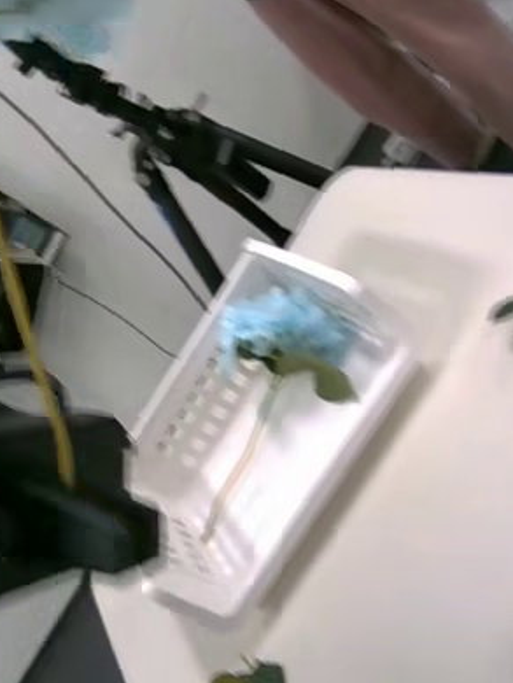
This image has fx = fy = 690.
**Question:** distance from camera to the spot at pixel column 93, row 228? [meters] A rough figure will do.
**Answer:** 2.3 m.

**Question:** i need the depth for the spot at pixel column 63, row 638
[meters] A rough figure will do.
**Answer:** 2.6 m.

**Question:** Measure the straight-line distance from the blue hydrangea stem at column 6, row 274 to the spot at pixel column 63, row 638. [meters] A rough figure will do.
**Answer:** 2.7 m.

**Question:** Report the depth difference of the spot at pixel column 63, row 316 with respect to the blue hydrangea stem at column 6, row 274. [meters] A rough figure will do.
**Answer:** 2.0 m.

**Question:** what is distance of the spot at pixel column 401, row 370 to the camera
[meters] A rough figure will do.
**Answer:** 0.7 m.

**Question:** Work out how far the spot at pixel column 161, row 330 is from the camera's viewpoint. [meters] A rough figure will do.
**Answer:** 2.5 m.

**Question:** Could you check if the spot at pixel column 366, row 156 is closer to the camera than 6 m? Reply YES or NO.
**Answer:** YES.

